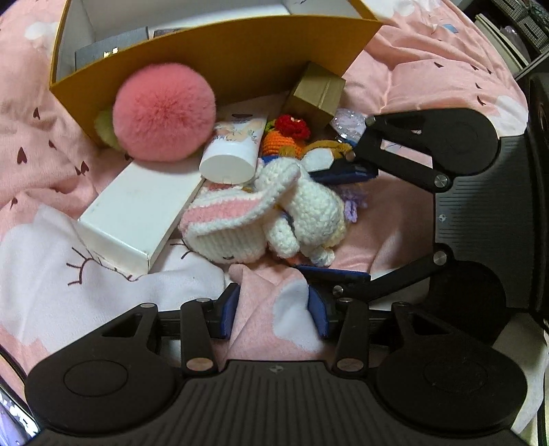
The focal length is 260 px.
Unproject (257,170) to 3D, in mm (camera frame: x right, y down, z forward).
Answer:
(-14, -45, 197)

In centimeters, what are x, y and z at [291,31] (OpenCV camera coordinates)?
(1.4, -16.6, 16.9)

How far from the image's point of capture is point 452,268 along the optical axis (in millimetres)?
101

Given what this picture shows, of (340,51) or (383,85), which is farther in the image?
(383,85)

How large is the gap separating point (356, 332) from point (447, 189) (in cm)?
8.6

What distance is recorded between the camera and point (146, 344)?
0.213 ft

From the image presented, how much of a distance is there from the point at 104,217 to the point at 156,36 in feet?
0.642

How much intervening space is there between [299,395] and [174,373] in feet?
0.107

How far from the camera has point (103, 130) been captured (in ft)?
0.529

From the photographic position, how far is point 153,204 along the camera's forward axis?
158mm

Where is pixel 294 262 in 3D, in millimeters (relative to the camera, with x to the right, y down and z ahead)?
(13, 22, 167)

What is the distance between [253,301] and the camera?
0.128 metres

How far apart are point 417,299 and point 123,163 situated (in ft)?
0.847

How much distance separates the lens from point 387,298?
0.414ft

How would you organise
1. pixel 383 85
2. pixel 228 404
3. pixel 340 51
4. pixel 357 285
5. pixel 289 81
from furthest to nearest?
pixel 383 85 → pixel 289 81 → pixel 340 51 → pixel 357 285 → pixel 228 404

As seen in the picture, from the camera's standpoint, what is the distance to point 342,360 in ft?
0.206

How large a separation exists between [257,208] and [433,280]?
0.330 feet

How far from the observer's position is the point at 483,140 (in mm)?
92

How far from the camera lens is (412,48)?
268 mm

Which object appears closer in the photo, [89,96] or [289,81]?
[89,96]

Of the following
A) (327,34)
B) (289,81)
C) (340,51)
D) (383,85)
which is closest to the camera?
(327,34)

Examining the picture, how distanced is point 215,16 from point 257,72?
171 mm

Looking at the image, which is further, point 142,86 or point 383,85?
point 383,85
